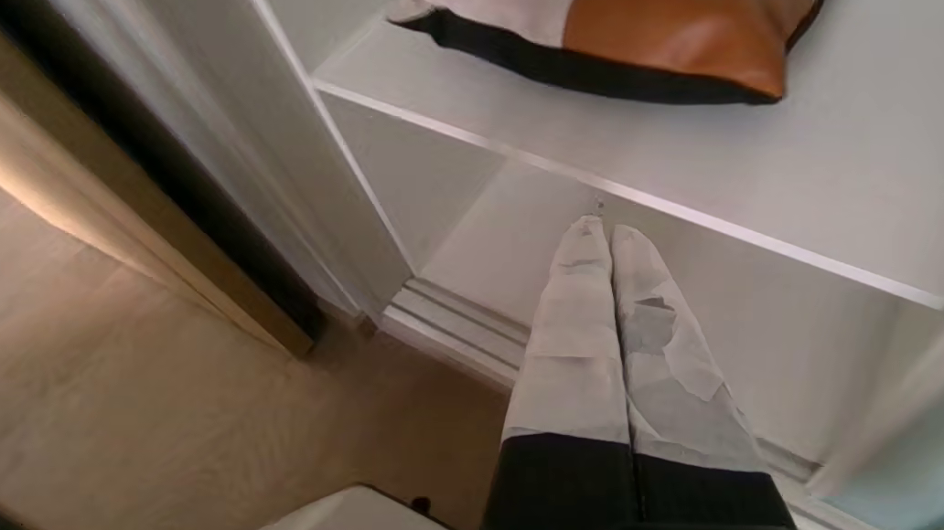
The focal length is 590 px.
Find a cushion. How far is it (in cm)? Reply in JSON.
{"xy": [659, 21], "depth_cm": 47.6}
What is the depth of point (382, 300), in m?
1.011
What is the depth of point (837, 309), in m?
0.904
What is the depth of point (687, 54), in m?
0.473
